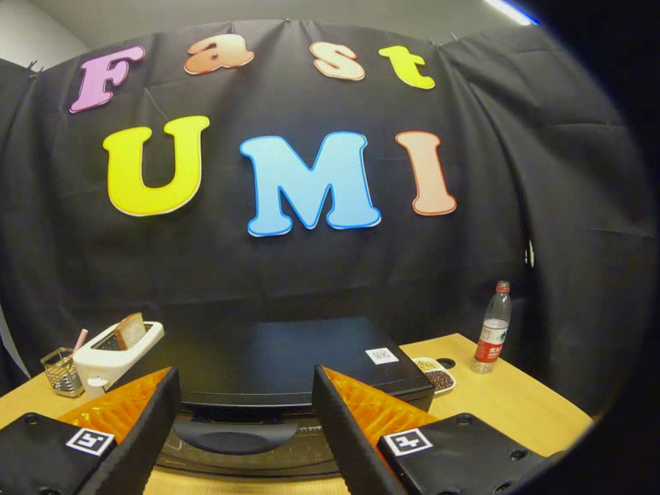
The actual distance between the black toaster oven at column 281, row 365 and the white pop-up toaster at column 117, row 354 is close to 0.242 m.
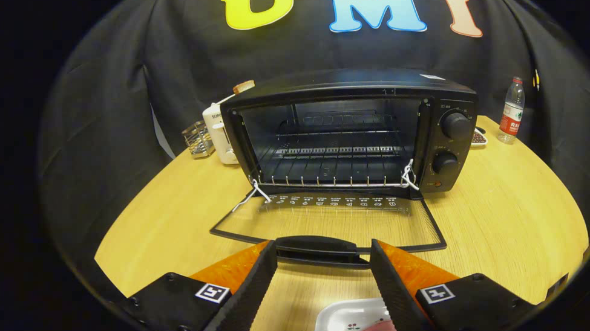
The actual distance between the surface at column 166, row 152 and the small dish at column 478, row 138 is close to 1.182 m.
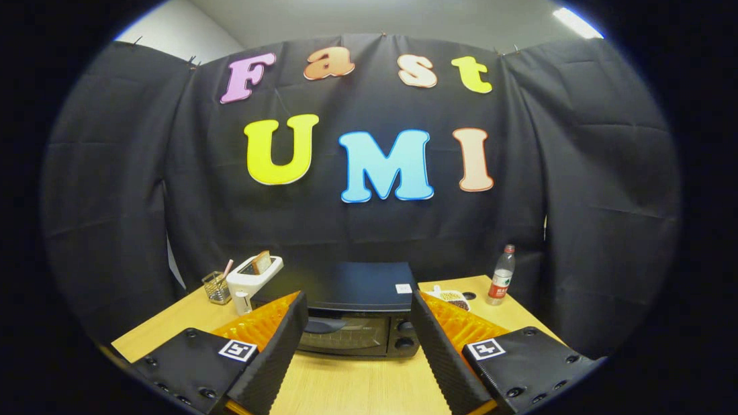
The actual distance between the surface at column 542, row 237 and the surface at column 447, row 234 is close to 0.486 m.
